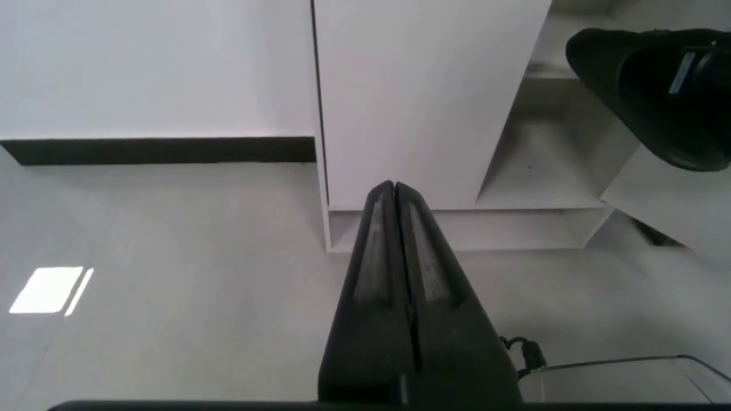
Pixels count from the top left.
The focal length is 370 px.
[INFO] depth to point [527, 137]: 587 millimeters
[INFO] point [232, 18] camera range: 486 millimeters
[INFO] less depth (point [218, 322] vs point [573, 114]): point [218, 322]
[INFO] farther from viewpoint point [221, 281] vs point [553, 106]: point [553, 106]
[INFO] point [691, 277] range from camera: 564 millimeters
